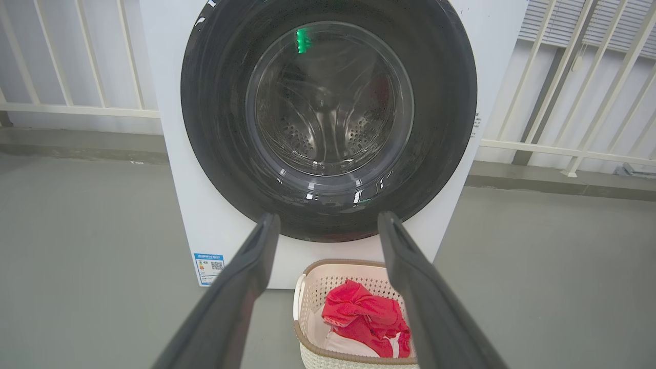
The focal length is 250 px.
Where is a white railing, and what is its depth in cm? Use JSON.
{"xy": [149, 113], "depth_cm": 120.3}
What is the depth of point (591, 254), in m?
0.86
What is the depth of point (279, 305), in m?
0.61
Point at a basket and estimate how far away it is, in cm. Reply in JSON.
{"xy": [326, 274], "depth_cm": 58.6}
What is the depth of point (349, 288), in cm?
44.6
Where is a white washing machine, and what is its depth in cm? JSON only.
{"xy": [326, 95], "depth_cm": 45.2}
